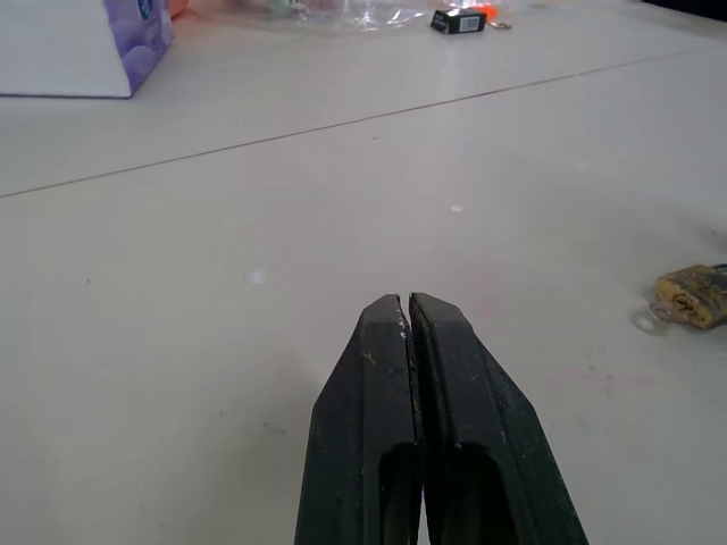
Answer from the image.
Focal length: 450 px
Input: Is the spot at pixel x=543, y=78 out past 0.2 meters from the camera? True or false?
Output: True
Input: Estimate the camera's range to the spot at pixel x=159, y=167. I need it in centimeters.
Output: Roughly 22.1 centimeters
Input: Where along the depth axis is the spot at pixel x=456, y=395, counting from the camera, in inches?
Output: Roughly 2.5 inches
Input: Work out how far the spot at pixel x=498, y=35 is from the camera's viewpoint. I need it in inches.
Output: Roughly 16.6 inches
